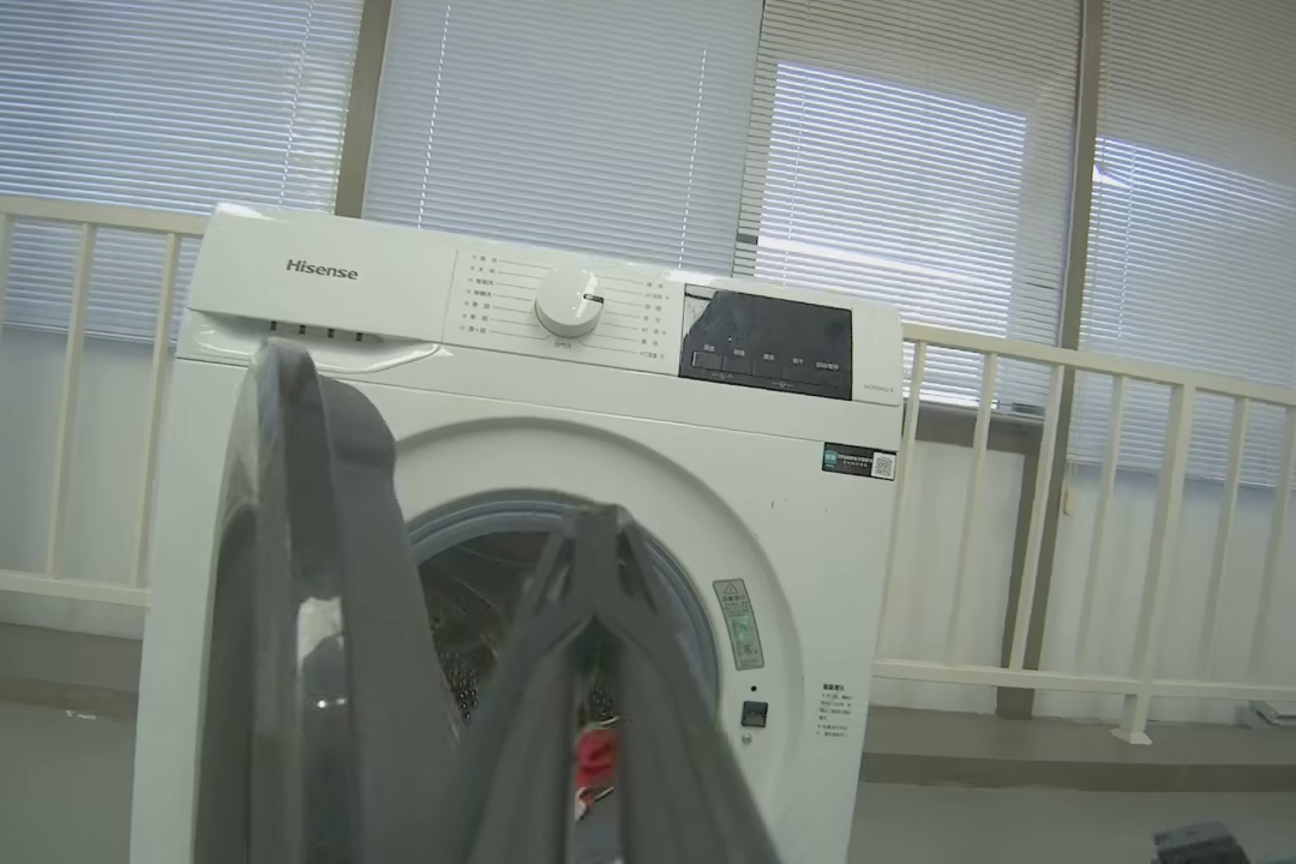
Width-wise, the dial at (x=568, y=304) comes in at 5.4 centimeters.
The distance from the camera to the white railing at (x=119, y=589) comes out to 107.9 centimeters.
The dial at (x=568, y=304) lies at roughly 46.4 centimeters from the camera.
